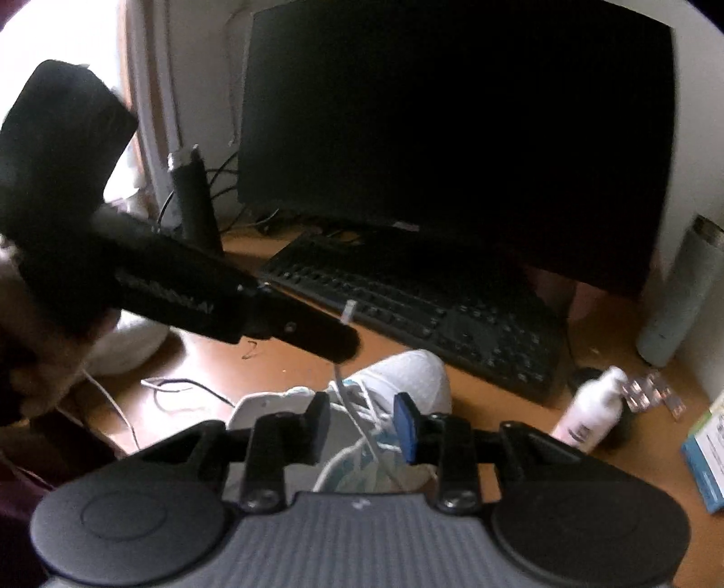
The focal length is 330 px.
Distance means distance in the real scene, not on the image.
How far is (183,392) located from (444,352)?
30.0 centimetres

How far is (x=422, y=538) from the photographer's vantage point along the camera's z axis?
44mm

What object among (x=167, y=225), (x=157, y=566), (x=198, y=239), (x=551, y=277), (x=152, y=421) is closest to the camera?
(x=157, y=566)

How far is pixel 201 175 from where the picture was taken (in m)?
0.471

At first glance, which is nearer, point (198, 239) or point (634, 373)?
point (634, 373)

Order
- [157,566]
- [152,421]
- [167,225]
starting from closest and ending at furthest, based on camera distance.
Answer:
[157,566] < [152,421] < [167,225]

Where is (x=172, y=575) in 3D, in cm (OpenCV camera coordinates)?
(-2.8, 3.7, 3.3)

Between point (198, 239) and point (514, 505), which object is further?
point (198, 239)

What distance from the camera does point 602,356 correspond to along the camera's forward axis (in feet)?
1.183

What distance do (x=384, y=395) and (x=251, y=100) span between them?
43.6 cm

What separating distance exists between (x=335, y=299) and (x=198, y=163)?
32.1 centimetres

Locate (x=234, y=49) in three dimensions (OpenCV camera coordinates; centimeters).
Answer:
(-25.3, -53.9, 47.7)

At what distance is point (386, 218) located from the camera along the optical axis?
1.240 feet

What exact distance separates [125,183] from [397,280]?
0.667 m

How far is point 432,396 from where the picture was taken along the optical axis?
0.271 meters

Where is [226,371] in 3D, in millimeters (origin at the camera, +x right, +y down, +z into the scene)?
(-158, 61, 371)

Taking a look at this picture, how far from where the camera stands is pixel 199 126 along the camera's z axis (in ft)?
1.854

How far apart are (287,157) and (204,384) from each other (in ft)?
1.000

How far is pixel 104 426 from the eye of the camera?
0.301m

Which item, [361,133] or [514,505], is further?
[361,133]

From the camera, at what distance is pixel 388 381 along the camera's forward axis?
0.273m

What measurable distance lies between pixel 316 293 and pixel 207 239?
0.809 ft

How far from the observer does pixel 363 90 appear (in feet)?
1.038
